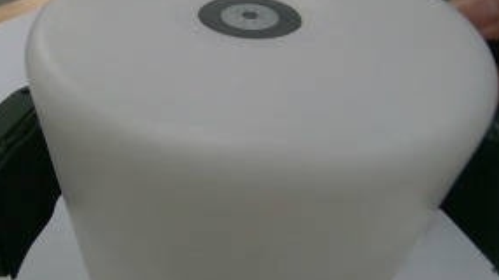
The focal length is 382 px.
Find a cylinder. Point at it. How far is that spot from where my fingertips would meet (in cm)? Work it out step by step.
Where the fingertips would meet: at (229, 98), depth ≈ 11.2 cm
Cylinder: at (245, 144), depth ≈ 4.9 cm
Forward = object depth - fingertip depth = 4.9 - 11.2 = -6.3 cm
Right of the fingertips ≈ -0.3 cm
Down from the fingertips ≈ 0.5 cm
Total distance = √(forward² + right² + down²) = √((-6.3)² + (-0.3)² + 0.5²) = 6.3 cm
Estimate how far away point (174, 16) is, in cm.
7.1
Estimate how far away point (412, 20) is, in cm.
7.2
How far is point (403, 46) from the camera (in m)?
0.066
